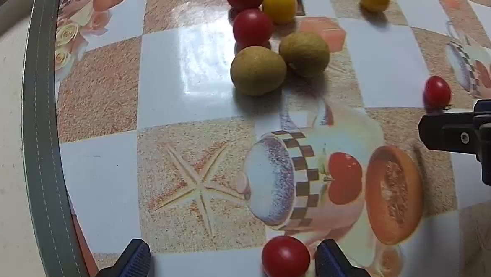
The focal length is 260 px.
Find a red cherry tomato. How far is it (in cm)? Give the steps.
Location: (285, 257)
Endpoints: (261, 259), (310, 259)
Size in pixels = 310 - 261 = 49 px
Physical size ≈ 2.1 cm
Depth = focal length × physical size / size in pixels = 260 × 2.1 / 49 = 11.1 cm
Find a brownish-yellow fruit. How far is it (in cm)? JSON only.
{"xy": [257, 69], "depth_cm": 11.2}
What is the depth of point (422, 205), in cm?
11.8
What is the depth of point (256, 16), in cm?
12.0
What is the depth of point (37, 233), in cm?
9.2
